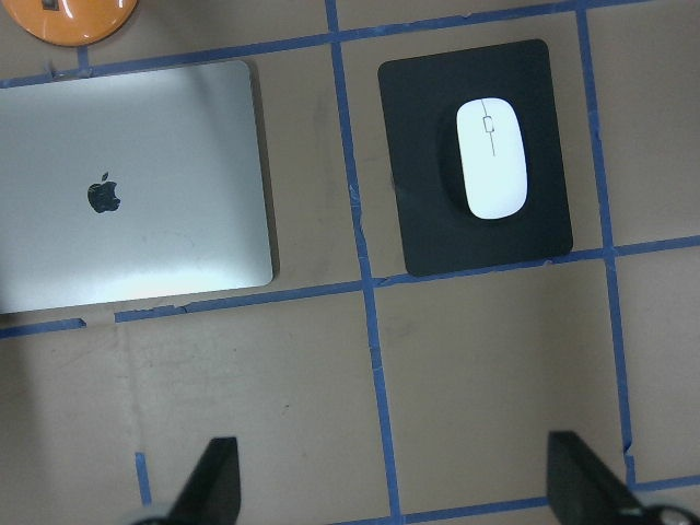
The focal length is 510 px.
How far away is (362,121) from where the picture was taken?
19.40 inches

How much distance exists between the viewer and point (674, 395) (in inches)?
19.94

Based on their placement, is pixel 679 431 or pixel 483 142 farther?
pixel 679 431

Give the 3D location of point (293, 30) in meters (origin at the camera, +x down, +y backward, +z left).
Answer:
(-0.224, -0.489, 0.056)

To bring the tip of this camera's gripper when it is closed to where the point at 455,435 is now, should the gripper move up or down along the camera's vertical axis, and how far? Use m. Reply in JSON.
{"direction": "down", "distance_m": 0.115}

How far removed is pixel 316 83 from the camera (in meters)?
0.491

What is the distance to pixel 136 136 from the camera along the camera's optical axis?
489 millimetres

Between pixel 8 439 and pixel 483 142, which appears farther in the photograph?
pixel 8 439

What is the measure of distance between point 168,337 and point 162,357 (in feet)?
0.068

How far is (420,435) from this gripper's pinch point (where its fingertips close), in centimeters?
37.1

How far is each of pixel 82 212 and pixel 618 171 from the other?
52.2 centimetres

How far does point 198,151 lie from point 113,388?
250 mm

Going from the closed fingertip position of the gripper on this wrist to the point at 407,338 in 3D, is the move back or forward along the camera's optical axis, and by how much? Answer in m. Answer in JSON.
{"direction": "forward", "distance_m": 0.343}

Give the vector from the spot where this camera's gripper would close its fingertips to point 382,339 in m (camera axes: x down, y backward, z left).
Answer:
(0.019, -0.343, -0.018)

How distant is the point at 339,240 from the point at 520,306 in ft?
0.622

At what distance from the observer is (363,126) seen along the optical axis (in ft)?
1.618

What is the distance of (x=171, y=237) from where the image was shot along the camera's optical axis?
49.3 centimetres

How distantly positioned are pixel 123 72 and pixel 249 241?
20.4 cm

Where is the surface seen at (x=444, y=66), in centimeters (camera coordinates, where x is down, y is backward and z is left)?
(-18.9, -49.0, -8.9)

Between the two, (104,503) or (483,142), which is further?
(104,503)

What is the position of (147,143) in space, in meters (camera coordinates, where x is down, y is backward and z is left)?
(-0.114, -0.489, 0.197)

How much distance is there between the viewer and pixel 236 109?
488 mm

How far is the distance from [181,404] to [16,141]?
0.986ft

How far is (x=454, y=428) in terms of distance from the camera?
50.8 cm

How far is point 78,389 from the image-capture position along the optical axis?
50.6cm
